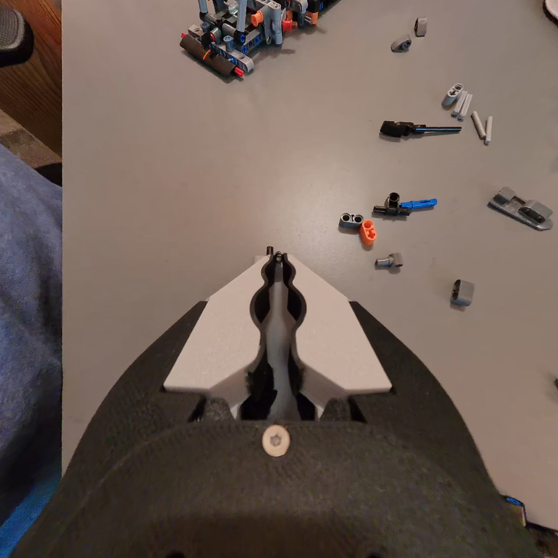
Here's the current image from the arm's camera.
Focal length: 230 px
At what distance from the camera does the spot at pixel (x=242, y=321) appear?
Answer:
8 centimeters.
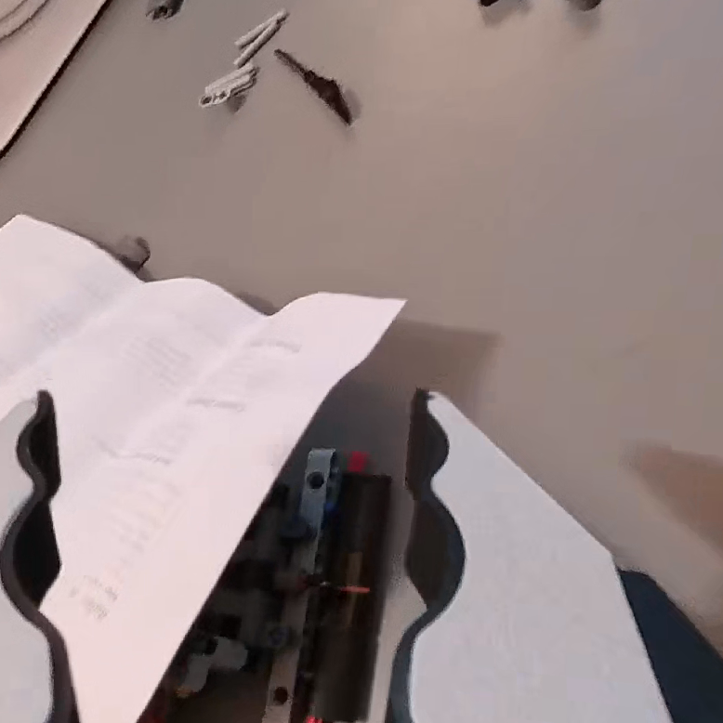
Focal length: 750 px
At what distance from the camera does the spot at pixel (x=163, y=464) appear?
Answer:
19 centimeters.
